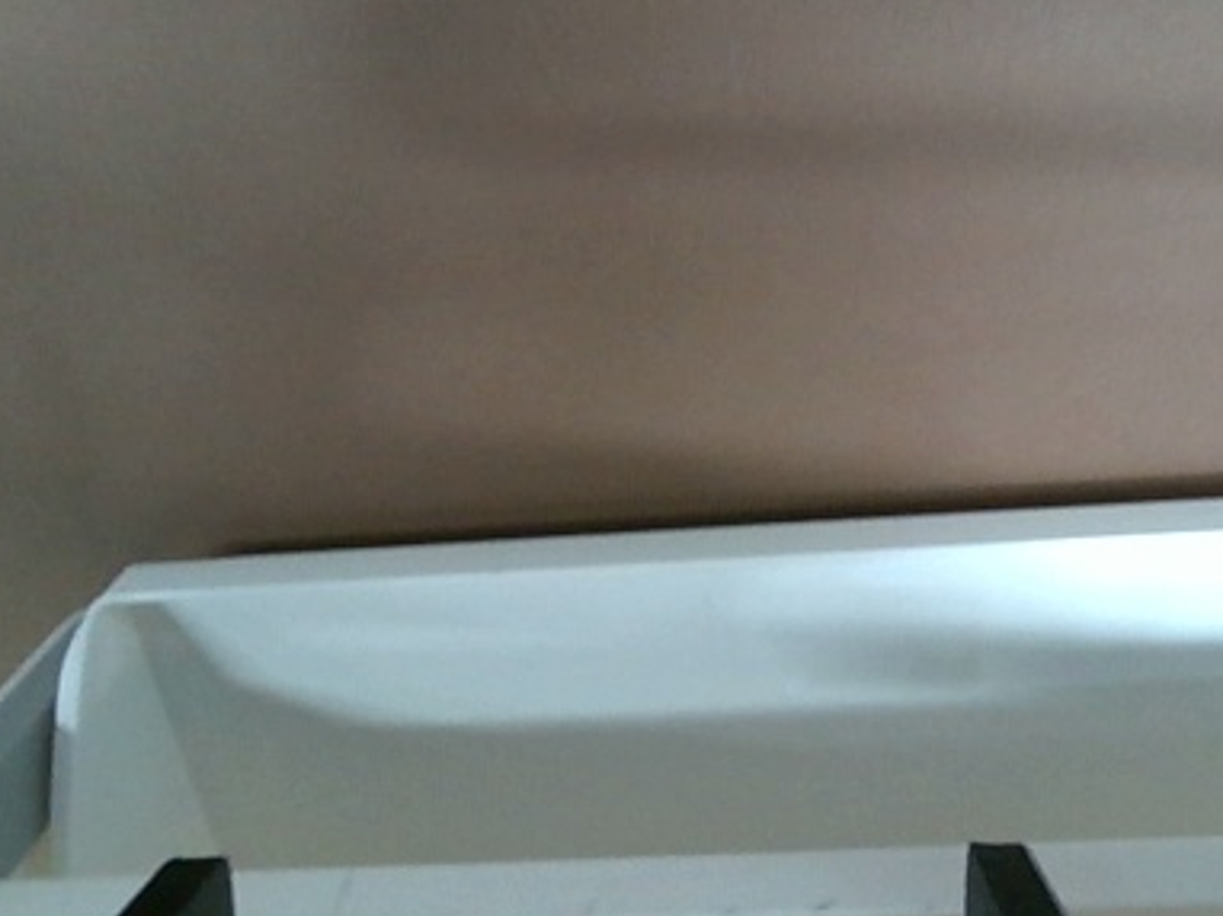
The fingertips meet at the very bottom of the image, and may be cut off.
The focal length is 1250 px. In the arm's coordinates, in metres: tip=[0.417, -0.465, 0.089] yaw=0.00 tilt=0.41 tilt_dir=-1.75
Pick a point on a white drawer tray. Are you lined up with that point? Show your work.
White drawer tray: at (769, 699)
Going straight down, the gripper lands at: (656, 552)
Error right in the image ≈ 0.021 m
Error up in the image ≈ -0.033 m
Image right, in the arm's axes = (cos(yaw), sin(yaw)) = (cos(0.00), sin(0.00)) = (1.000, 0.000)
Image up, in the arm's axes = (-sin(yaw), cos(yaw)) = (0.000, 1.000)
Move = error right × image right + error up × image up = 0.021 × (1.000, 0.000) + (-0.033) × (0.000, 1.000) = (0.021, -0.033) m
Goal = tip + move = (0.417, -0.465) + (0.021, -0.033) = (0.438, -0.498) m
Distance to move = √(0.021² + (-0.033)²) = 0.039 m
Lined up (within 0.02 m)? 0.039 ≥ 0.02, so no
